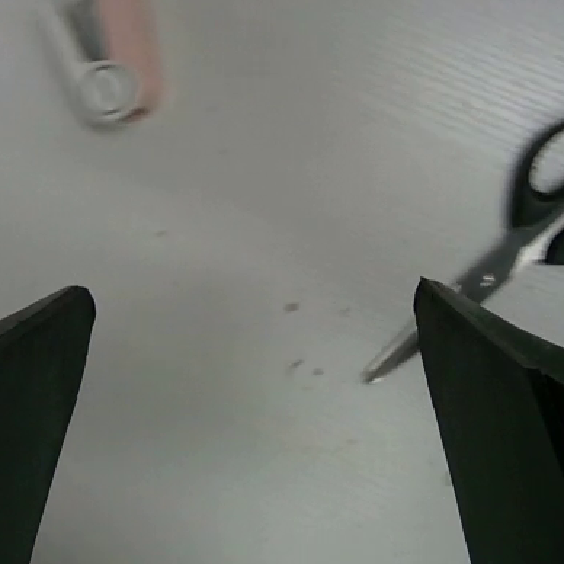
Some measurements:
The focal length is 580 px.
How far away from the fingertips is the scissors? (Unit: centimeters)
16.2 cm.

